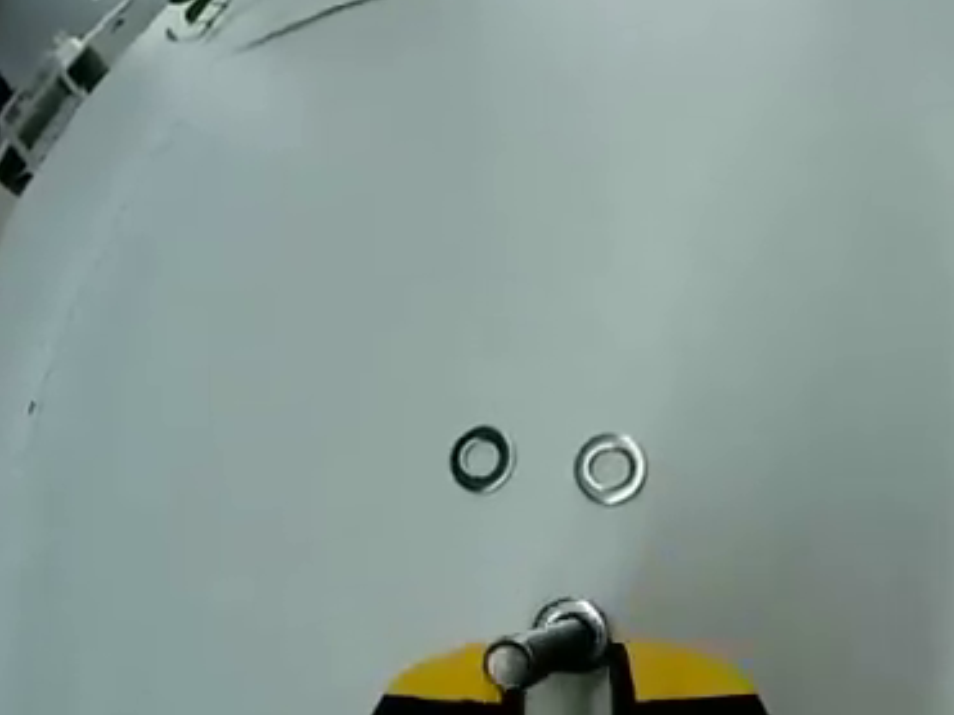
**Question:** I'd like to know the width of the washer at pixel <610, 446>. Give it in m. Reply in plain English.
**Answer:** From the image, the width of the washer at pixel <610, 446> is estimated at 0.019 m.

**Question:** For this image, determine the depth of the washer at pixel <610, 446>. Give it in m. Reply in plain English.
**Answer:** Looking through the camera, the washer at pixel <610, 446> is about 0.151 m away.

